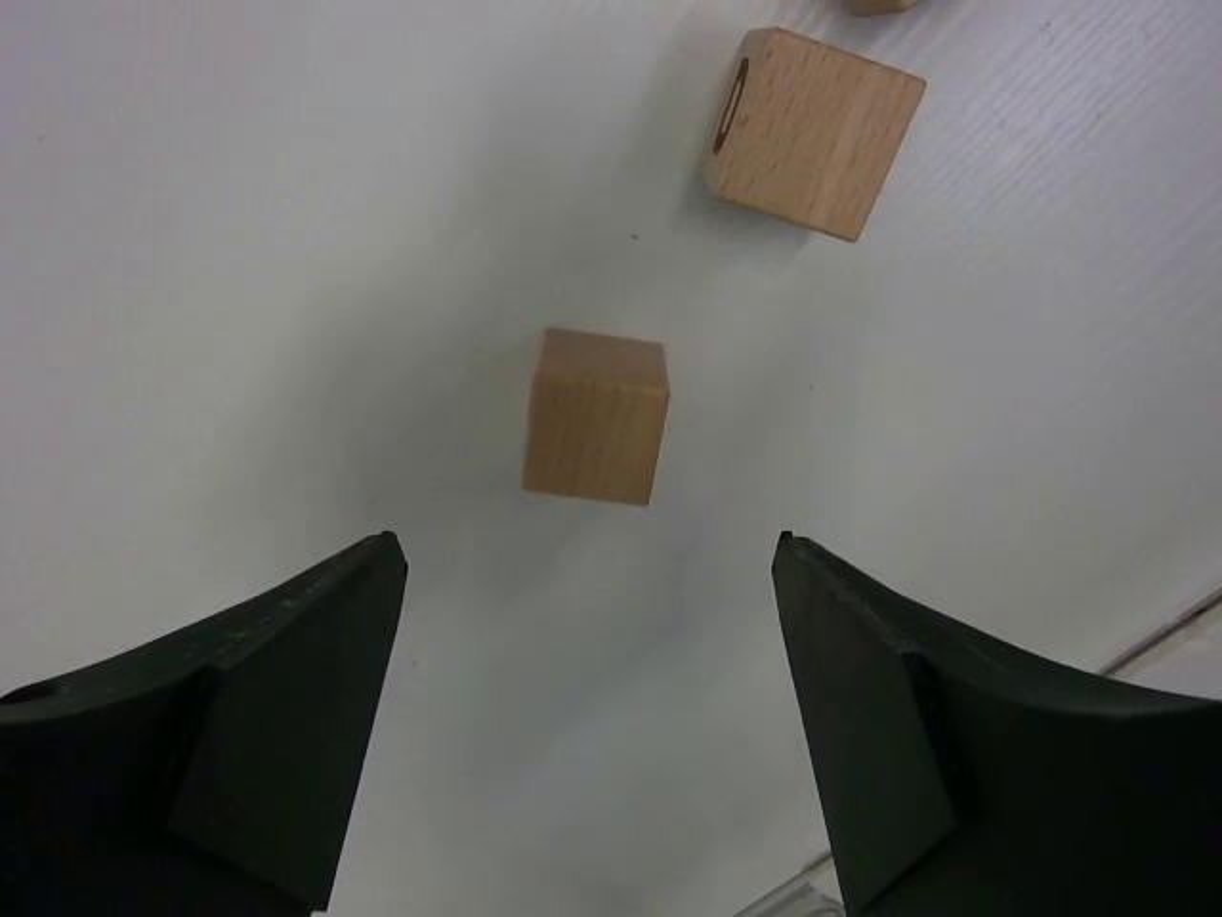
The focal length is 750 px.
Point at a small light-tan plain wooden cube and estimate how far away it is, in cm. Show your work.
Location: (596, 415)
Edge pixels: (585, 497), (608, 336)
Size in pixels = √((608 − 585)² + (497 − 336)²) = 163 px
Real size ≈ 3.8 cm
Distance from the camera = focal length × real size ÷ size in pixels = 750 × 3.8 ÷ 163 = 17.5 cm
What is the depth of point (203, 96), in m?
0.16
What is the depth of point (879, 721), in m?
0.09
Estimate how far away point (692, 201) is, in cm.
16.6
